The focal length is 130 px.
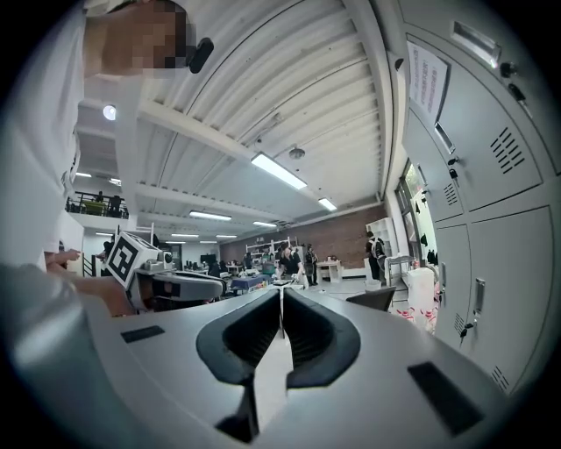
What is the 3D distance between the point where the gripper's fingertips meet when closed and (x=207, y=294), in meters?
0.12

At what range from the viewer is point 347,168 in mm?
2477

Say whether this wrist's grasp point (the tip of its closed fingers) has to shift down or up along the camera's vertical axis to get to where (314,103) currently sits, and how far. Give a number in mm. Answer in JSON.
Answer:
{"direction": "up", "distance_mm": 1408}

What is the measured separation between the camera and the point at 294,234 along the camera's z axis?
477.8 centimetres

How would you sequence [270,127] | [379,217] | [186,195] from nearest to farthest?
[270,127]
[186,195]
[379,217]

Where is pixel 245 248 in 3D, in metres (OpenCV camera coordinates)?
(-1.187, 0.791, 4.301)

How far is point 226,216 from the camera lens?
3.86 m

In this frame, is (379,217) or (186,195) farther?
(379,217)

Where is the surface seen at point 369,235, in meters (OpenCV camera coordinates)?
(2.481, 0.297, 3.340)

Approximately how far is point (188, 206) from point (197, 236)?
3.968 ft

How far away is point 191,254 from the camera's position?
382.3 cm

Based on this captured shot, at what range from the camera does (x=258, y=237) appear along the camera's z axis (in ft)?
15.02

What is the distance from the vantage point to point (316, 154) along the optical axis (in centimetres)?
204.2

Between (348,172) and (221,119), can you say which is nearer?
(221,119)

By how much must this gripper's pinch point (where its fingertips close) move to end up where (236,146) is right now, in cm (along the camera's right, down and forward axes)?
(-59.5, -109.3, 146.2)

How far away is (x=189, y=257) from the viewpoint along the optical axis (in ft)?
12.38

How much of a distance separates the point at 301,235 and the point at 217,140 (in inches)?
154.28

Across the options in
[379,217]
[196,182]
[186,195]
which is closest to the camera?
[196,182]

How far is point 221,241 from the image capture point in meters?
4.34

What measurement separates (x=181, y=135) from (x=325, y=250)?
181.42 inches

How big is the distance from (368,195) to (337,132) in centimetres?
312.8

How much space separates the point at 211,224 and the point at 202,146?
9.786 ft

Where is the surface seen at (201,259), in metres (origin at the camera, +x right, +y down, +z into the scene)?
(-2.565, 1.093, 3.795)

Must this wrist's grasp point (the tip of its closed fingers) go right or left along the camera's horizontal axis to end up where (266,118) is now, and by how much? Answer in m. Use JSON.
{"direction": "left", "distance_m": 0.175}

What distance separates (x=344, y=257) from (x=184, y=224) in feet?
17.80

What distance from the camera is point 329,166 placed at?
236.2cm
